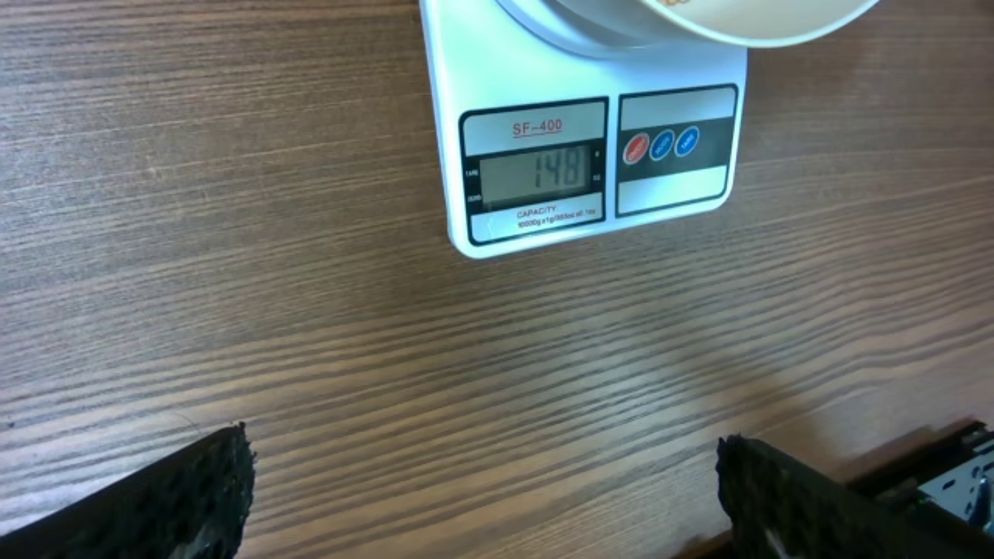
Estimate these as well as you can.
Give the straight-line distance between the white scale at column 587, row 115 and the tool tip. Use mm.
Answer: 161
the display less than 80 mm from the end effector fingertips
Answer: no
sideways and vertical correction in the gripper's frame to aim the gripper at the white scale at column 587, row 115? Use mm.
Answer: 38 to the right, 41 up
